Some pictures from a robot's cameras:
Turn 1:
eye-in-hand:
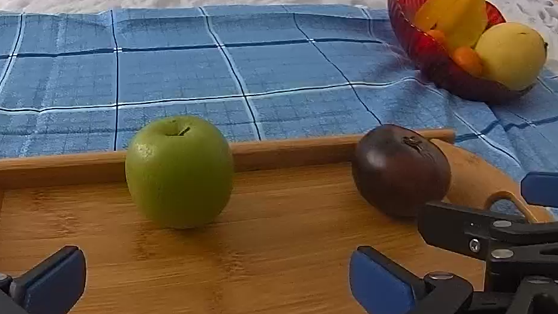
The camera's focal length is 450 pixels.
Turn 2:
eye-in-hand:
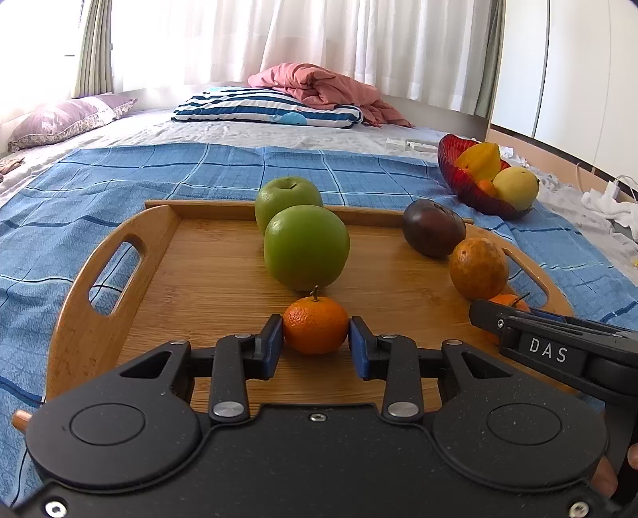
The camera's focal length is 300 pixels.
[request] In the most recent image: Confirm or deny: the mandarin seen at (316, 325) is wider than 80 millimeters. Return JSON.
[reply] {"result": false}
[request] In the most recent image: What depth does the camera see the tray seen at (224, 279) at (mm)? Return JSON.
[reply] {"result_mm": 212}
